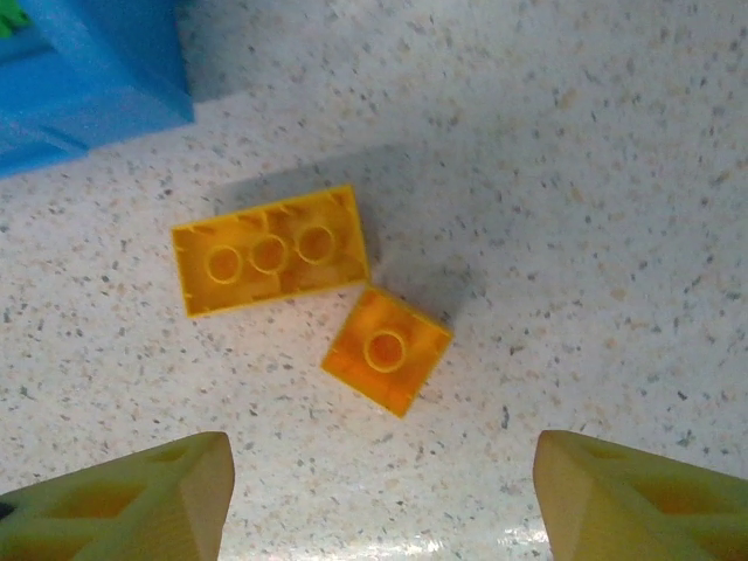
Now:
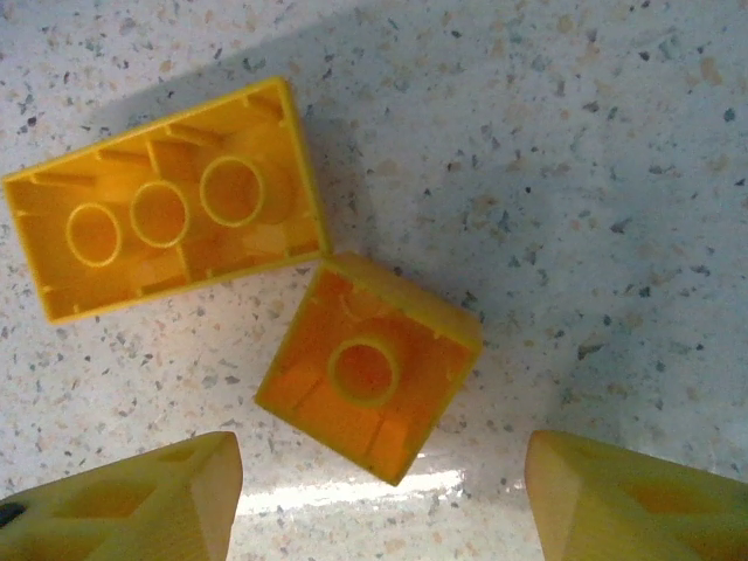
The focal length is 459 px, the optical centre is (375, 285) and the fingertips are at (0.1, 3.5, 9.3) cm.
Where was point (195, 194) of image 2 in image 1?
[292, 244]
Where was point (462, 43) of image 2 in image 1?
[445, 169]
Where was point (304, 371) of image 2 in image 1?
[348, 351]
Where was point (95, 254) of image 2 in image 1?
[222, 275]
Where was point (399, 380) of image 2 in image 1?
[406, 355]
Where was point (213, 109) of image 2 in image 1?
[308, 198]
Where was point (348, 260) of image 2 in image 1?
[377, 287]
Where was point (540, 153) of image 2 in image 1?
[488, 233]
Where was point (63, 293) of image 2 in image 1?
[199, 299]
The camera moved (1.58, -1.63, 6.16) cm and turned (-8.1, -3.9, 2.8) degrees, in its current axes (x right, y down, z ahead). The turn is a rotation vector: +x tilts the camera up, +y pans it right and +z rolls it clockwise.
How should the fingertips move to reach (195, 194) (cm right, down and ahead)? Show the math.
Same point in image 1: (292, 244)
Lens distortion: small
Without the rotation = (292, 244) rotated by (8.1, 3.9, -2.8) degrees = (319, 182)
Disparity in x = 319 - 195 = 124 px
Pixels from centre = 319 - 375 = -56 px
Depth = (focal length * move right - pixels from centre * move ahead) / disparity = (459 * 1.58 - (-56) * 6.16) / 124 = (725.22 - (-344.96)) / 124 = 1070.18 / 124 = 8.6 cm
Right of the camera = (x - centre x) * depth / focal length = (195 - 375) * 8.6 / 459 = -3.4 cm
Down from the camera = (y - centre y) * depth / focal length = (194 - 285) * 8.6 / 459 = -1.7 cm
Offset = (right, down, depth) - fingertips = (-3.4, -1.7, 8.6) - (0.1, 3.5, 9.3) = (-3.5, -5.2, -0.7) cm
If I closed now, would that point be between the fingertips? no
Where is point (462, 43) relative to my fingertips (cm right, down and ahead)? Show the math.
Same point in image 1: (445, 169)
Lens distortion: small
Without the rotation = (445, 169) rotated by (8.1, 3.9, -2.8) degrees = (474, 91)
Disparity in y = 91 - 43 = 48 px
Pixels from centre = 91 - 285 = -194 px
Depth = (focal length * move down - pixels from centre * move ahead) / disparity = (459 * (-1.63) - (-194) * 6.16) / 48 = (-748.17 - (-1195.04)) / 48 = 446.87 / 48 = 9.3 cm
Right of the camera = (x - centre x) * depth / focal length = (462 - 375) * 9.3 / 459 = 1.8 cm
Down from the camera = (y - centre y) * depth / focal length = (43 - 285) * 9.3 / 459 = -4.9 cm
Offset = (right, down, depth) - fingertips = (1.8, -4.9, 9.3) - (0.1, 3.5, 9.3) = (1.7, -8.4, 0.0) cm
If I closed now, would that point be between the fingertips? no
